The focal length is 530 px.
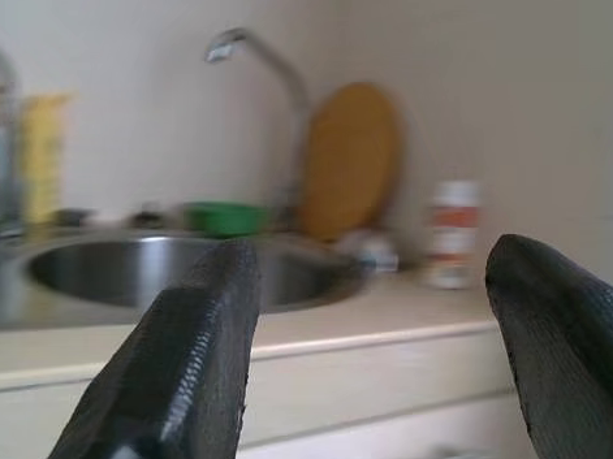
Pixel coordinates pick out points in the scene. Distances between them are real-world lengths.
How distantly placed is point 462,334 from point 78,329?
1.070 ft

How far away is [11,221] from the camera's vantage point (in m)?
0.717

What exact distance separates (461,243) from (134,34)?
59.7 centimetres

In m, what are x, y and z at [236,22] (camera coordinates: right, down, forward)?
(-0.120, -0.353, 0.897)

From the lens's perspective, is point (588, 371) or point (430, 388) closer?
point (588, 371)

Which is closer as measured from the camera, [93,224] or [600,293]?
[600,293]

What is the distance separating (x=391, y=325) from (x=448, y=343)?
0.186ft

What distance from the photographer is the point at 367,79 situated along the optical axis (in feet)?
2.913

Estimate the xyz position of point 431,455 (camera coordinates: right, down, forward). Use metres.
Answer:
(0.118, 0.214, 0.495)

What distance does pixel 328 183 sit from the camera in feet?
2.917

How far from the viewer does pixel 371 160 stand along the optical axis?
0.830 metres

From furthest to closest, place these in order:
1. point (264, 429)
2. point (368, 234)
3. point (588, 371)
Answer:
point (368, 234)
point (264, 429)
point (588, 371)

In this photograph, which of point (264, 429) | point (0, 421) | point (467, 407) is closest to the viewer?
point (0, 421)

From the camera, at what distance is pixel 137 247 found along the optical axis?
30.59 inches

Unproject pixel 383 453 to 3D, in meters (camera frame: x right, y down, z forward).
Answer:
(0.069, 0.200, 0.469)

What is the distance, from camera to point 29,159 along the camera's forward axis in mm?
771

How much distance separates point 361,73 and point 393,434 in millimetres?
628

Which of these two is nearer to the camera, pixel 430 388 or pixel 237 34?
pixel 430 388

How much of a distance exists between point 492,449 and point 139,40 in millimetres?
759

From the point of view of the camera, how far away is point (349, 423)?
44.3 cm

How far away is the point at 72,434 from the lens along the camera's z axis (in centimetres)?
6.0

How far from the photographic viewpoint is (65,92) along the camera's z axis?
0.811m

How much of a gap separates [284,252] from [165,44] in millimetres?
393
